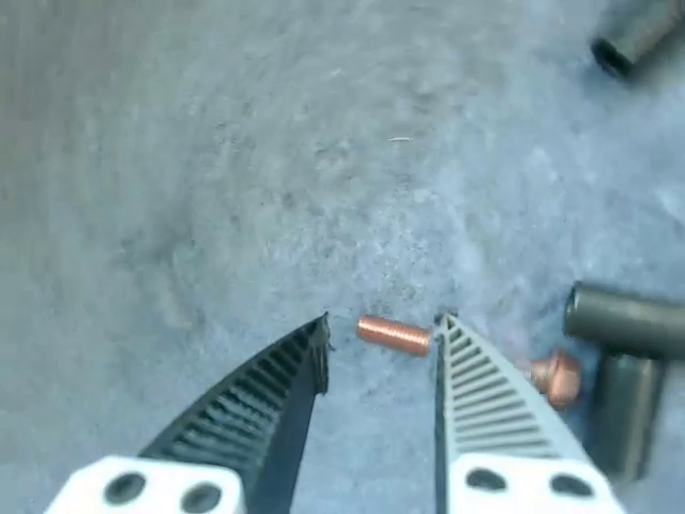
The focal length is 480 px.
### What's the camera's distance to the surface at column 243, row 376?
Its depth is about 10.6cm.

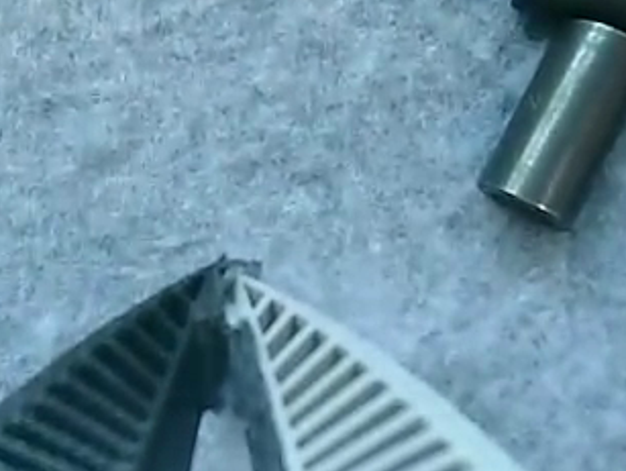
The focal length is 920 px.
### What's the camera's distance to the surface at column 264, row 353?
Its depth is about 11.6cm.

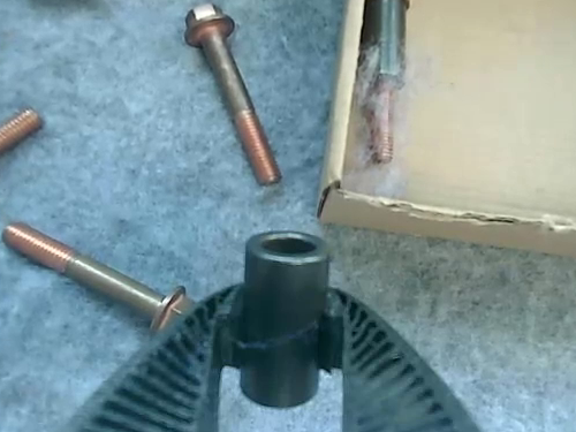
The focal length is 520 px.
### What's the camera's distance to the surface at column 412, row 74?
Its depth is about 21.4cm.

